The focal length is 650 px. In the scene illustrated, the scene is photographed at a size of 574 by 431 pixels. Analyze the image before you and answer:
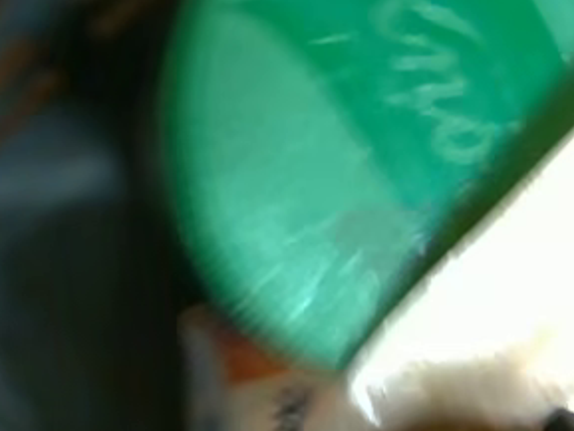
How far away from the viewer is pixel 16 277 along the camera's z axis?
0.150m

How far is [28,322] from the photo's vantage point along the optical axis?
151 mm

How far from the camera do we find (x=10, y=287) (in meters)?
0.149

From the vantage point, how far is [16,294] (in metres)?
0.150

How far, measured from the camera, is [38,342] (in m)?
0.152

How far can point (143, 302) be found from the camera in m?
0.160

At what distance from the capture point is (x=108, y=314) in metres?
0.157

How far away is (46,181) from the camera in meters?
0.152
